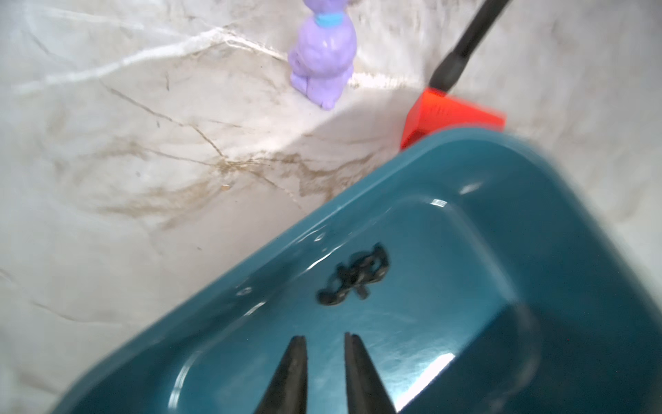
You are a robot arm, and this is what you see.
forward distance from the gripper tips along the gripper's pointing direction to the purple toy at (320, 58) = 0.084 m.
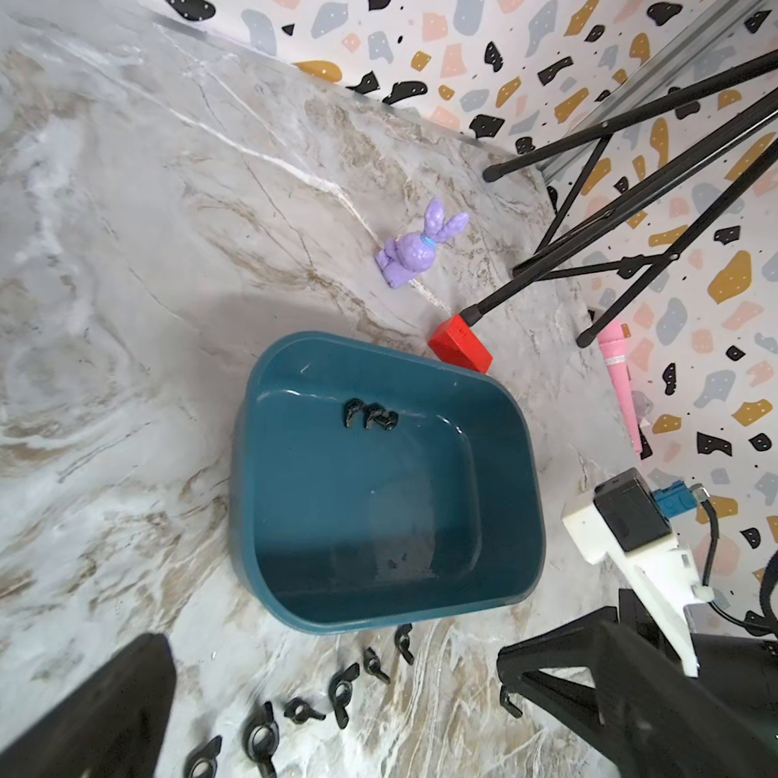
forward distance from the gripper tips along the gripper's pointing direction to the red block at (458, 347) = 0.323 m.
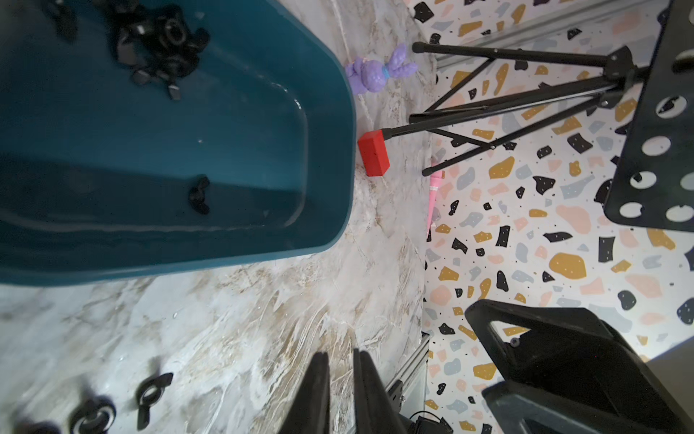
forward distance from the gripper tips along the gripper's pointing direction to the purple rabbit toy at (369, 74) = 0.282 m.
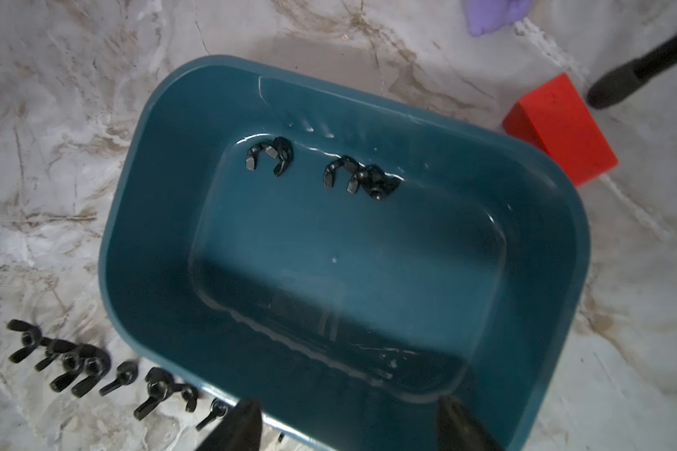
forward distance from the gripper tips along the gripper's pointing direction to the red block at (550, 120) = 0.112 m.
